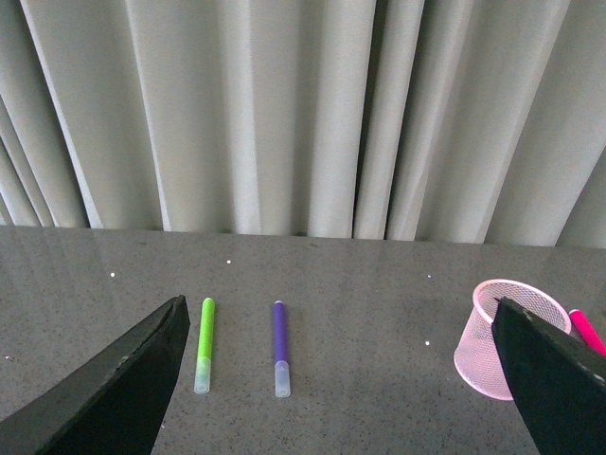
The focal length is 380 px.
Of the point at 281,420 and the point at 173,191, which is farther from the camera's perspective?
the point at 173,191

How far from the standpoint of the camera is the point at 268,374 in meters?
0.414

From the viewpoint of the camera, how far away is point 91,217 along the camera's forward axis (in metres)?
0.645

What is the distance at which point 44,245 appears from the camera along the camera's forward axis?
0.605m

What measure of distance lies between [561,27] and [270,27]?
15.83 inches

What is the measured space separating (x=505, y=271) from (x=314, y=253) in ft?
1.015

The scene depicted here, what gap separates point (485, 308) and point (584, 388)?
0.383 metres

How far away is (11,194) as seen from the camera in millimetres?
613

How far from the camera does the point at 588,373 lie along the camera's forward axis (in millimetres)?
71

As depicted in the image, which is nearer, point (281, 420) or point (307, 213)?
point (281, 420)

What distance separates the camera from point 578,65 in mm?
535

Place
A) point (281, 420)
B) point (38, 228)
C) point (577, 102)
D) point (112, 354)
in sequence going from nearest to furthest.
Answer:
point (112, 354) → point (281, 420) → point (577, 102) → point (38, 228)

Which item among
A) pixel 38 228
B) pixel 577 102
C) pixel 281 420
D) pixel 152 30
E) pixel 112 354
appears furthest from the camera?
pixel 38 228

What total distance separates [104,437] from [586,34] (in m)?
0.689

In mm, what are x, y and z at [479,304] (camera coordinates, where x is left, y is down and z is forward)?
(-184, 75, 392)

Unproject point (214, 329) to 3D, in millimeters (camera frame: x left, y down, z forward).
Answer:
(110, 119, 467)

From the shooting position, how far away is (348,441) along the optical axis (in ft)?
1.168

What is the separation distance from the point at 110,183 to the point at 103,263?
0.447 feet

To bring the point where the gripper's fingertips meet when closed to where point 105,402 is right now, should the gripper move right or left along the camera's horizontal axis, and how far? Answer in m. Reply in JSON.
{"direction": "left", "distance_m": 0.043}

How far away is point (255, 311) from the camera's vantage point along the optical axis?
49.9 centimetres

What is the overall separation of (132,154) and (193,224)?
15.1cm

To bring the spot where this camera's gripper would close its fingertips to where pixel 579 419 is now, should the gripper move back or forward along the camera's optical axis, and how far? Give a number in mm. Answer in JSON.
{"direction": "back", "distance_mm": 29}

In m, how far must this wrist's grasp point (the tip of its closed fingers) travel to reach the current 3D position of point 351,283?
0.466

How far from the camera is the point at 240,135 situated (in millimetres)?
575

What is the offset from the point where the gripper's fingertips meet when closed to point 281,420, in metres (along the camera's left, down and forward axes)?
(0.030, 0.163, 0.268)

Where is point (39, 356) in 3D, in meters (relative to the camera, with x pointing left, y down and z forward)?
(0.296, 0.139, 0.420)

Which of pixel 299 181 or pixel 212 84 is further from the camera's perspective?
pixel 299 181
